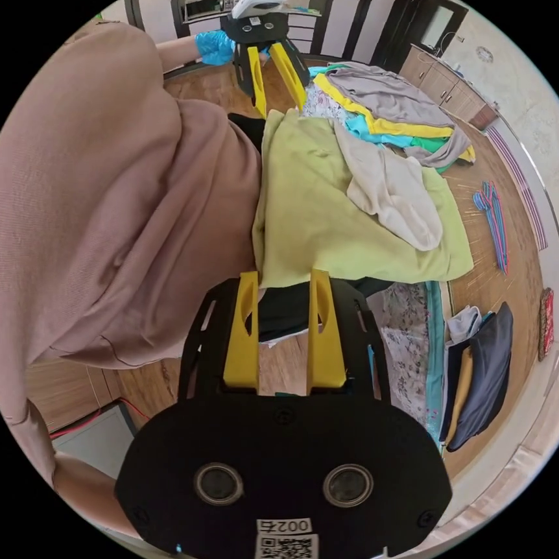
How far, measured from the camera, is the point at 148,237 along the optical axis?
0.379 ft

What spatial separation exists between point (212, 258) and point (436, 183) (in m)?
0.616

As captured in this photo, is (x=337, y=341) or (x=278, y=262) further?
(x=278, y=262)

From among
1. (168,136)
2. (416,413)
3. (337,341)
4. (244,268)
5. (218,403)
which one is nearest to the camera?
(218,403)

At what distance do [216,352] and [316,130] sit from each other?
0.386 m

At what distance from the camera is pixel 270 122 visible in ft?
0.780

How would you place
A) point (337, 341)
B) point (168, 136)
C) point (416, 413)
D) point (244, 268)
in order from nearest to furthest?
point (337, 341)
point (168, 136)
point (244, 268)
point (416, 413)

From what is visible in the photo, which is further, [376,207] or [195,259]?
[376,207]

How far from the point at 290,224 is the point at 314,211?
1.80 inches

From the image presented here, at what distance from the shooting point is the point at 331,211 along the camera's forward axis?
23.1 cm

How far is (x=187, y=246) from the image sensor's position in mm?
150

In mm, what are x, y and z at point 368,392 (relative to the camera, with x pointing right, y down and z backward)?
(33, 42, -55)

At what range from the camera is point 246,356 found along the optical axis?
2.68 inches

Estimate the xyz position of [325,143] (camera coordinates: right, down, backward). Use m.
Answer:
(0.085, -0.252, -0.274)

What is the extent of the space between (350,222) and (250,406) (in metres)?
0.247

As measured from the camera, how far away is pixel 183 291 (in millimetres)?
155

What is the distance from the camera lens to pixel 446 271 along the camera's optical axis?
0.333 meters

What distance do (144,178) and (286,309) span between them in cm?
20.7

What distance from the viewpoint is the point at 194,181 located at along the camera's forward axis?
5.36 inches

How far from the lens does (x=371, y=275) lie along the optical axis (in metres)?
0.235

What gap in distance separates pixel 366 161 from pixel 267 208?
0.261 m

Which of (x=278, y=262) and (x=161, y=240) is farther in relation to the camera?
(x=278, y=262)

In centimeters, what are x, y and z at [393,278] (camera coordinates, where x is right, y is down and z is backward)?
(18.5, -0.1, -25.9)
